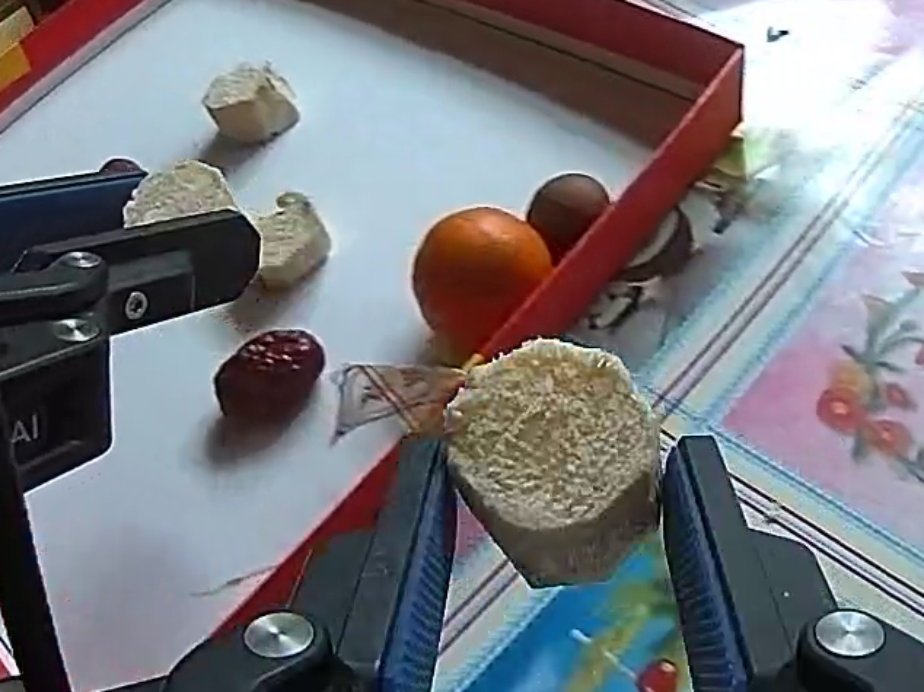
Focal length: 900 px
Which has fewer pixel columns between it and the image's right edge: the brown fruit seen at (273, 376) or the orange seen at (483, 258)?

the orange

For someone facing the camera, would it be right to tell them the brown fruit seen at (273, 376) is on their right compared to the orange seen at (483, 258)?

yes

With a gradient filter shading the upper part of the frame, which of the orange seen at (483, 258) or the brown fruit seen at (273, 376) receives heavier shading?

the orange

